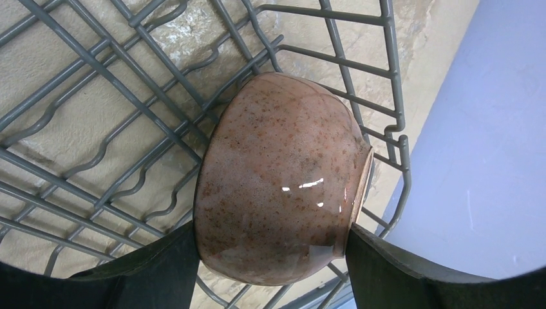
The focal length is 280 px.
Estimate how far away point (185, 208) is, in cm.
20.5
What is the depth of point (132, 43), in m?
0.140
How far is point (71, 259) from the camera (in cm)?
17.2
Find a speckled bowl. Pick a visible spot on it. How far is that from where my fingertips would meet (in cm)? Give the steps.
Where the fingertips would meet: at (273, 227), depth ≈ 14.6 cm
Speckled bowl: at (285, 172), depth ≈ 11.1 cm
Forward = object depth - fingertip depth = 11.1 - 14.6 = -3.5 cm
Right of the fingertips ≈ 0.5 cm
Down from the fingertips ≈ -3.0 cm
Straight-line distance = √(forward² + right² + down²) = √((-3.5)² + 0.5² + (-3.0)²) = 4.6 cm
